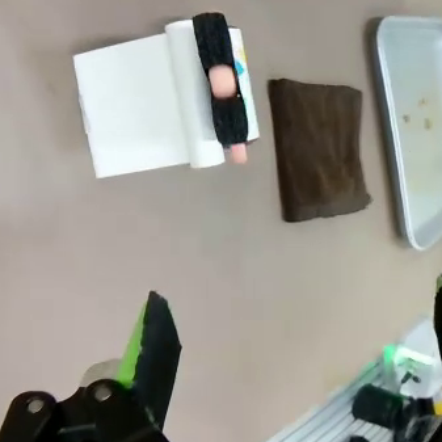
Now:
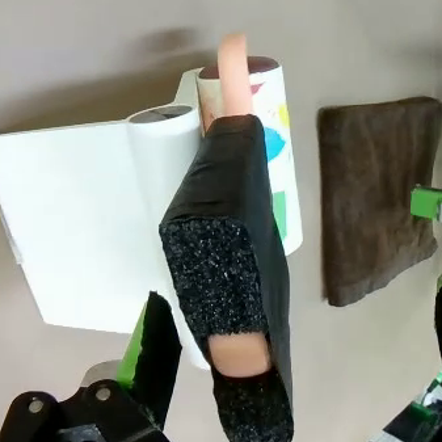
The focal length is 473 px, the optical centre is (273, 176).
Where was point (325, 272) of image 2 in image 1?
[283, 198]
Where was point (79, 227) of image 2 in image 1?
[131, 99]
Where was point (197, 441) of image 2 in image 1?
[193, 316]
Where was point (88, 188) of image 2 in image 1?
[140, 73]
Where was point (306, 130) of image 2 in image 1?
[260, 92]
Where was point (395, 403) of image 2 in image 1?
[360, 348]
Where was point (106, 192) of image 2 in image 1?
[150, 73]
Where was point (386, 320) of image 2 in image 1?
[337, 257]
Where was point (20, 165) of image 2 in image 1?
[99, 69]
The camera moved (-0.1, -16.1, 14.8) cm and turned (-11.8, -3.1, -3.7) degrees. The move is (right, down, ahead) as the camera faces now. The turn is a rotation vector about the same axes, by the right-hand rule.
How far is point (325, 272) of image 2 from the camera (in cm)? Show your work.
Same point in image 1: (283, 198)
Lens distortion: small
With the camera's turn undone = (283, 198) rotated by (11.8, 3.1, 3.7) degrees = (311, 101)
Parallax in y = 101 − 272 = -171 px
Pixels from centre = 101 − 176 = -75 px
Depth = (focal length × move down − pixels from centre × move ahead) / parallax = (473 × (-16.1) − (-75) × 14.8) / (-171) = (-7615.3 − (-1110)) / (-171) = -6505.3 / (-171) = 38.0 cm
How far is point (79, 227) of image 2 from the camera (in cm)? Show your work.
Same point in image 1: (131, 99)
Lens distortion: too large to triangulate
Estimated depth ≈ 19.2 cm
